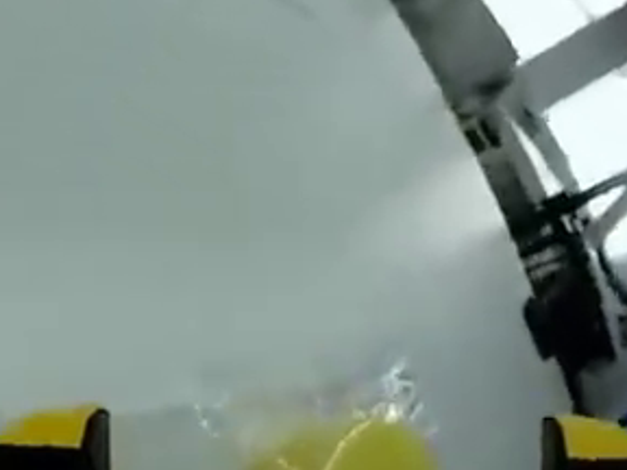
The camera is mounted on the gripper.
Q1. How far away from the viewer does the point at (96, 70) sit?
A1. 18.8 cm

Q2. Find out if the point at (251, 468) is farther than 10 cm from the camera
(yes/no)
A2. yes

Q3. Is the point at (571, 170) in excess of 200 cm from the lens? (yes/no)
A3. yes

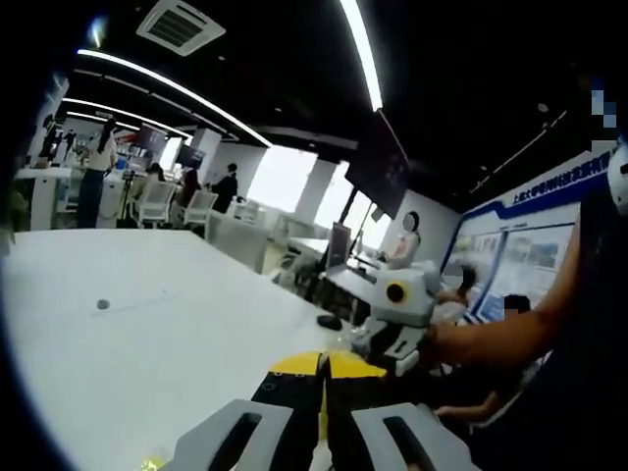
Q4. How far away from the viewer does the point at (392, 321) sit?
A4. 24.4 cm

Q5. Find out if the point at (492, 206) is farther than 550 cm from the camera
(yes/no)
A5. no

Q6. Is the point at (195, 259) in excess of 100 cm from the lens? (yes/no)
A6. no

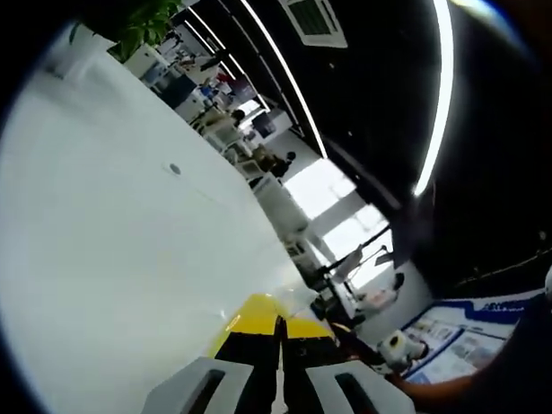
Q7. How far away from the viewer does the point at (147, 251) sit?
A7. 21.4 cm

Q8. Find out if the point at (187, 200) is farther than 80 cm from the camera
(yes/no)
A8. no

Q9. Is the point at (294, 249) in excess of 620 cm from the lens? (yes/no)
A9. no

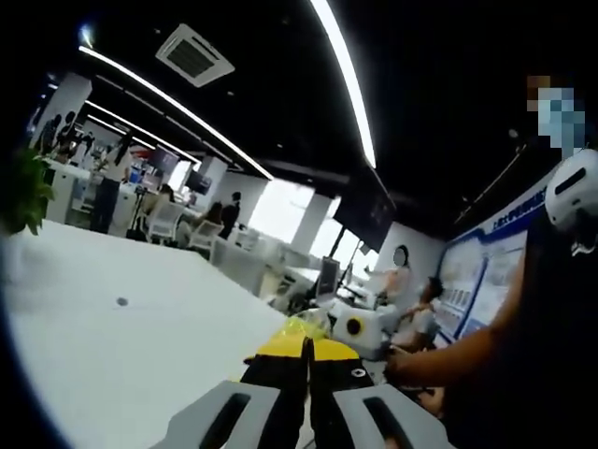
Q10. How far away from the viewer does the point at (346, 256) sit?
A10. 457.7 cm

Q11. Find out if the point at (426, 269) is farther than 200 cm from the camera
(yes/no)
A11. yes

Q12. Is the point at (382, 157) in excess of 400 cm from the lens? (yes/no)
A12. no

